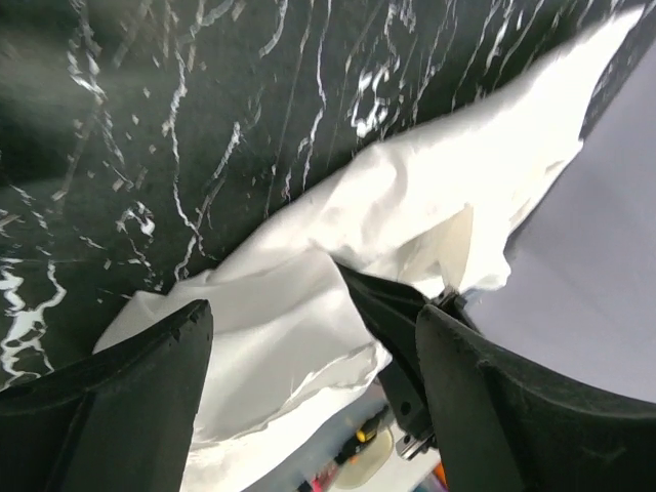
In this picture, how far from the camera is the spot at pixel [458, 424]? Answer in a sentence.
From the viewpoint of this photo, the spot at pixel [458, 424] is 103 mm away.
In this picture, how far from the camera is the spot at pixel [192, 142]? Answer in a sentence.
From the viewpoint of this photo, the spot at pixel [192, 142] is 182 mm away.
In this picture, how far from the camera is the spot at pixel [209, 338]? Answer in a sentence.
From the viewpoint of this photo, the spot at pixel [209, 338] is 144 mm away.
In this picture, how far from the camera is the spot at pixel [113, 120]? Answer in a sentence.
From the viewpoint of this photo, the spot at pixel [113, 120] is 153 mm away.
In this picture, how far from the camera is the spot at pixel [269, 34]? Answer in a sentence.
From the viewpoint of this photo, the spot at pixel [269, 34] is 174 mm away.
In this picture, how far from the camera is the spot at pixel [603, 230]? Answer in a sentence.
From the viewpoint of this photo, the spot at pixel [603, 230] is 707 mm away.
